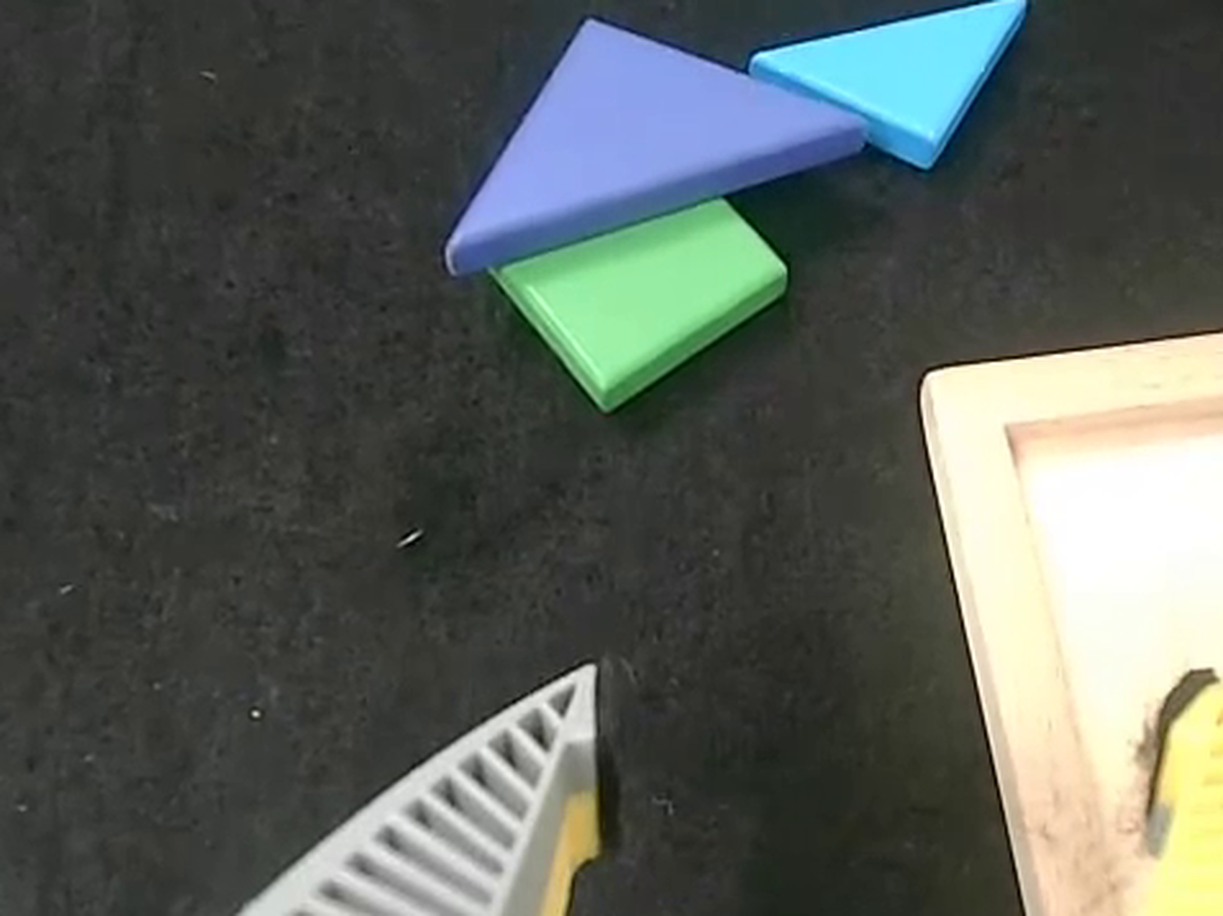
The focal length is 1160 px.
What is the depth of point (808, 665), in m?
0.16
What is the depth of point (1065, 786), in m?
0.15
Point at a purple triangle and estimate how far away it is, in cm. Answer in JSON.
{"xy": [634, 139], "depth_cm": 17.2}
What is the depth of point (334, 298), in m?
0.18
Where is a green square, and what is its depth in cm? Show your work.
Position in the image: (642, 293)
Edges: (549, 343), (740, 214)
Size in pixels = sqrt((740 - 549)**2 + (343 - 214)**2) = 230 px
True size ~ 3.5 cm
Distance from the camera = focal length * true size / size in pixels = 1160 * 3.5 / 230 = 17.7 cm
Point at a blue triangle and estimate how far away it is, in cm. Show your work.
Position in the image: (903, 75)
Edges: (886, 25), (917, 168)
Size in pixels = sqrt((917 - 886)**2 + (168 - 25)**2) = 146 px
True size ~ 2.4 cm
Distance from the camera = focal length * true size / size in pixels = 1160 * 2.4 / 146 = 19.1 cm
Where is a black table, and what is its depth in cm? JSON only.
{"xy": [188, 552], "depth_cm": 17.1}
